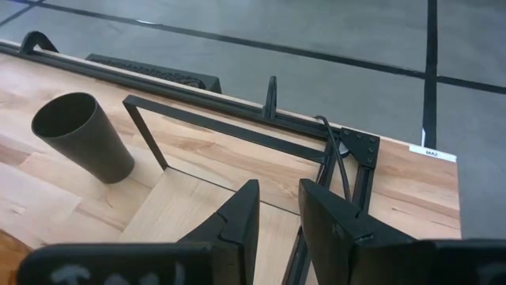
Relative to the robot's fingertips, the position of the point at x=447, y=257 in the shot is lower.
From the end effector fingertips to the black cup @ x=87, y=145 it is 30.4 cm.
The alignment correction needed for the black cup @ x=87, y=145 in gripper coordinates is 22.0 cm left and 5.8 cm down.
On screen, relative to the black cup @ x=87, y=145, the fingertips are lower.
